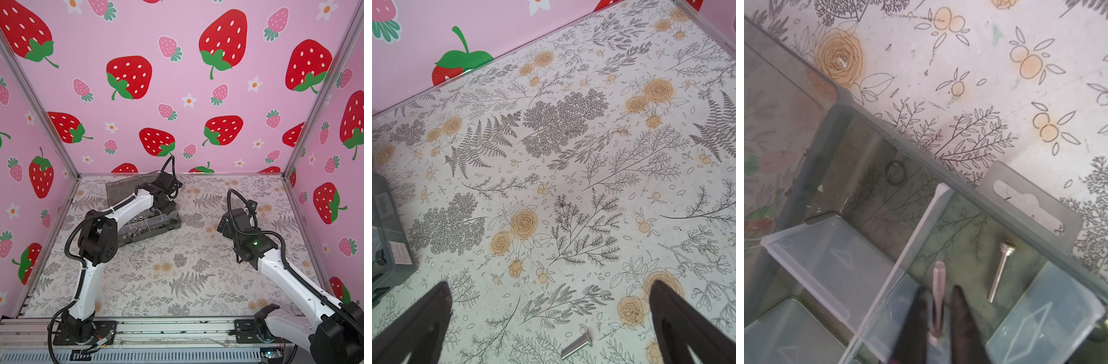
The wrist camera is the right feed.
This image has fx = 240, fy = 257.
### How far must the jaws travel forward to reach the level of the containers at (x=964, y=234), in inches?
1.9 in.

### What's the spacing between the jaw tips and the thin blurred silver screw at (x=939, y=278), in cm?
0.6 cm.

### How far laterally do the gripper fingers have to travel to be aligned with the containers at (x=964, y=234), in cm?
1.3 cm to the right.

